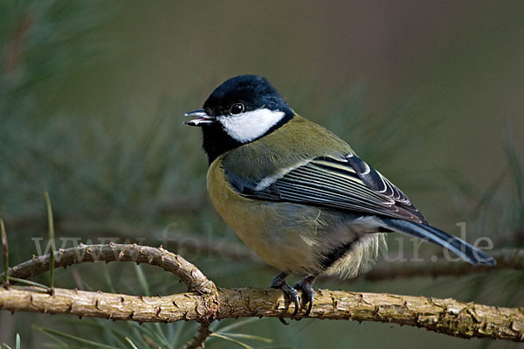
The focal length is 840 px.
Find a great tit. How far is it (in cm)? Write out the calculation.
Location: (300, 191)
Edge pixels: (188, 112), (492, 264)
Apparent size = √((492 - 188)² + (264 - 112)²) = 340 px
Real size ≈ 13.0 cm
Depth = focal length · real size / apparent size = 840 · 13.0 / 340 = 32.1 cm
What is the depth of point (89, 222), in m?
0.35
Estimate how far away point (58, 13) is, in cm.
34.7
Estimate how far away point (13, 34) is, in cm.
33.5
